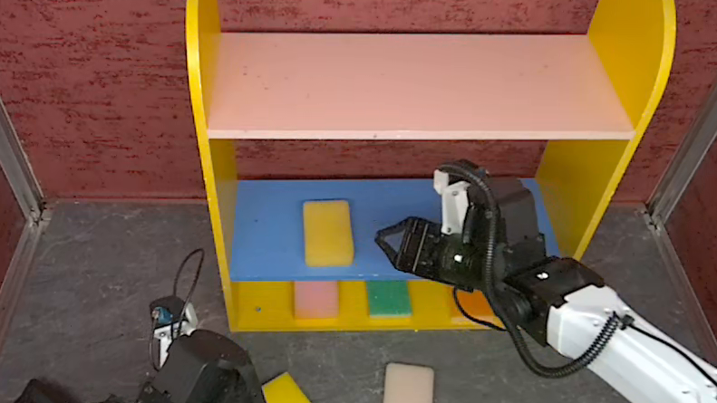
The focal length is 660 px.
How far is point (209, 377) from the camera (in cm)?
55.9
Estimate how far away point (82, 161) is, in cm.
120.3
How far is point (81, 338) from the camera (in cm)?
104.8
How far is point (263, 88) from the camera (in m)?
0.80
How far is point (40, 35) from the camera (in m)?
1.00
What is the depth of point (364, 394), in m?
0.98
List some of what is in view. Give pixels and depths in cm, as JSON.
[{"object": "green sponge", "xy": [384, 299], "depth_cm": 106.3}, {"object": "long yellow sponge", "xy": [326, 223], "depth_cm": 98.8}, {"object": "black calculator", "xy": [35, 401], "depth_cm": 94.6}]
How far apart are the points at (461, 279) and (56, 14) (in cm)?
71.9
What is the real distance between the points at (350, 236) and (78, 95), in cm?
52.3
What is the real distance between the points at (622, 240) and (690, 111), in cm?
24.3
